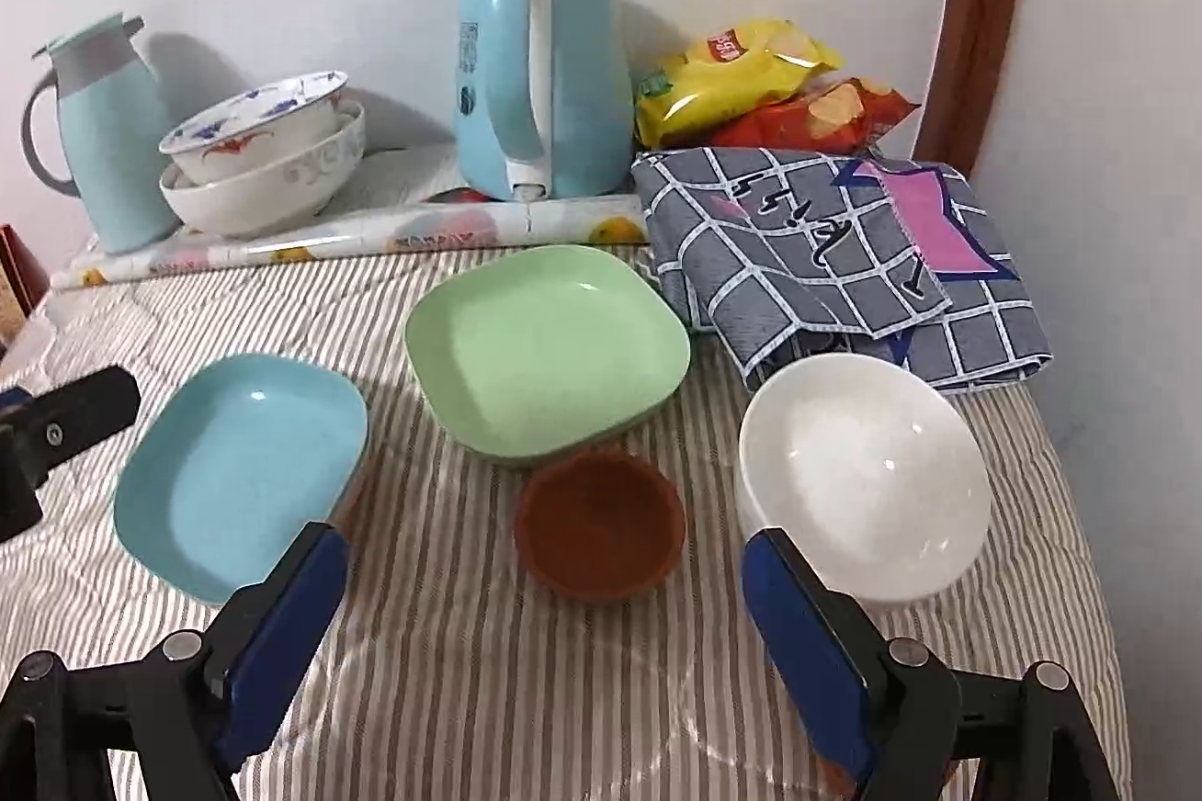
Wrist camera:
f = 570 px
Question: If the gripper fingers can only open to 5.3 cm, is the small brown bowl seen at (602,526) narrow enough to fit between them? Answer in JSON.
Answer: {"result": false}

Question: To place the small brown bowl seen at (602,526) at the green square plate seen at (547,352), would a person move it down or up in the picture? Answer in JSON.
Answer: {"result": "up"}

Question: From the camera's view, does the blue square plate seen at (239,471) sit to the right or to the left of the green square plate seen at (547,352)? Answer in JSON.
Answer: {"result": "left"}

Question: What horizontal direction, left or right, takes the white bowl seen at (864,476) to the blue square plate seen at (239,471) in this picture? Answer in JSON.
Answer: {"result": "left"}

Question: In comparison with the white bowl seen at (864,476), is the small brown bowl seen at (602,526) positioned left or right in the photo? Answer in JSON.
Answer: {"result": "left"}

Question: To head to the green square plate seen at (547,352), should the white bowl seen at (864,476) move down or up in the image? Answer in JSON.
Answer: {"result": "up"}

